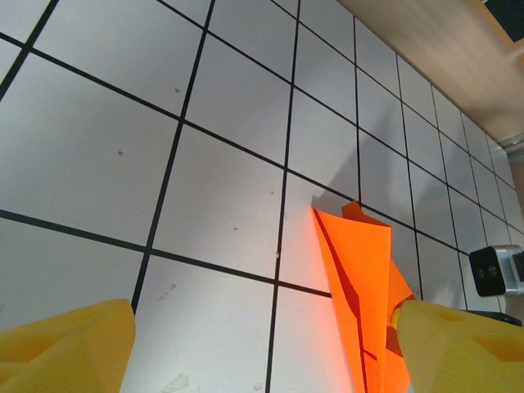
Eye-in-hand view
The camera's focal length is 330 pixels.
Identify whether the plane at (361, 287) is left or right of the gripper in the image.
right
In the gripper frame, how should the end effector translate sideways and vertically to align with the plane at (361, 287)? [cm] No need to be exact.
7 centimeters right / 10 centimeters down
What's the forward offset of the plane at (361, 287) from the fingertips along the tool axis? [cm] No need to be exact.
12 centimeters
